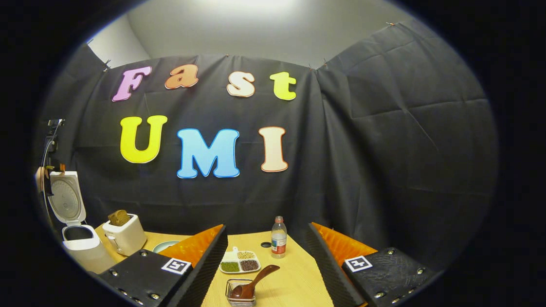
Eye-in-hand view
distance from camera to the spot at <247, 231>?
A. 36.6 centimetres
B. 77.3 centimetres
B. 77.3 centimetres
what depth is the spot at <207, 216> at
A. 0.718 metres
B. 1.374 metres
A. 0.718 metres
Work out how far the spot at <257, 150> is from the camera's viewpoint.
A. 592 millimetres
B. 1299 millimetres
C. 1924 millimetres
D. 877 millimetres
D. 877 millimetres
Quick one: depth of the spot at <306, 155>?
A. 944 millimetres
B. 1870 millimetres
A. 944 millimetres
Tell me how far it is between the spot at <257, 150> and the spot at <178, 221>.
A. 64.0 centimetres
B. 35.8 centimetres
A. 64.0 centimetres
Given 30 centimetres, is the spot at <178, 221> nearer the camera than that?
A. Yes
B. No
B. No
